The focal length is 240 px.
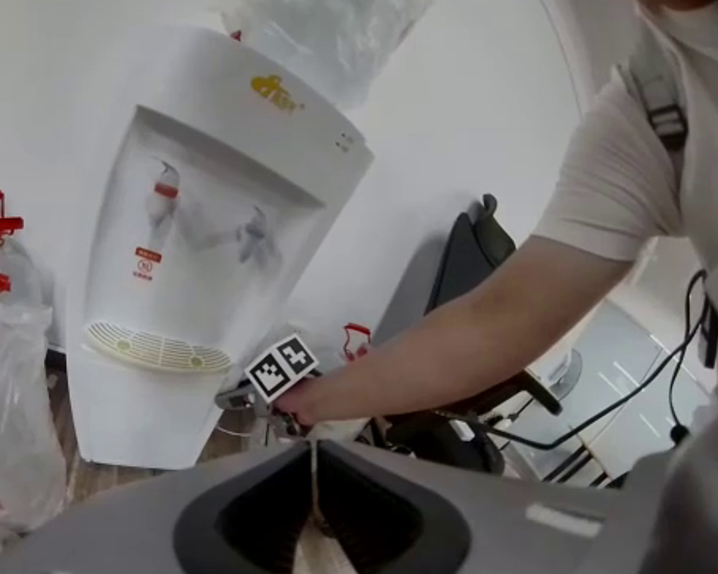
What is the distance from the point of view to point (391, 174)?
2.187 feet

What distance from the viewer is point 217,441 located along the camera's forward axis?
0.564 metres

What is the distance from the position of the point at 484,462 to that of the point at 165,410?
90.8 centimetres

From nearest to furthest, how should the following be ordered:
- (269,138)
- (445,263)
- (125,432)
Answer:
(269,138) → (125,432) → (445,263)

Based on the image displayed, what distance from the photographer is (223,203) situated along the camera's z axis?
25.0cm

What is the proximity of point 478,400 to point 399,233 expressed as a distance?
51.8 cm

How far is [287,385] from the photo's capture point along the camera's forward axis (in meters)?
0.313

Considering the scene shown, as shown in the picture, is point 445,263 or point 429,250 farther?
point 429,250

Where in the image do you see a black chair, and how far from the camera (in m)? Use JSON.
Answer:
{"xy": [464, 256], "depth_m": 0.785}

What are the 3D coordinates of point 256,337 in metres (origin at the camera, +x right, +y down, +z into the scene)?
(-0.160, 0.078, 0.347)

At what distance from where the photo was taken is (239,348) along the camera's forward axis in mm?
342

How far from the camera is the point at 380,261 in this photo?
777mm

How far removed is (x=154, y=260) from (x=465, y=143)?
89.5 cm

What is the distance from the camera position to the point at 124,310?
229mm

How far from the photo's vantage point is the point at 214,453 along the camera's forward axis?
0.526 metres

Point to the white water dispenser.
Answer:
(200, 241)

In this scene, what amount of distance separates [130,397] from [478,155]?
1.142 m

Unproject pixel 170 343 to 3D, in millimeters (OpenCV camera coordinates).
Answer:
(-275, 76, 274)

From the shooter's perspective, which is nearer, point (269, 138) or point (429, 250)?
point (269, 138)
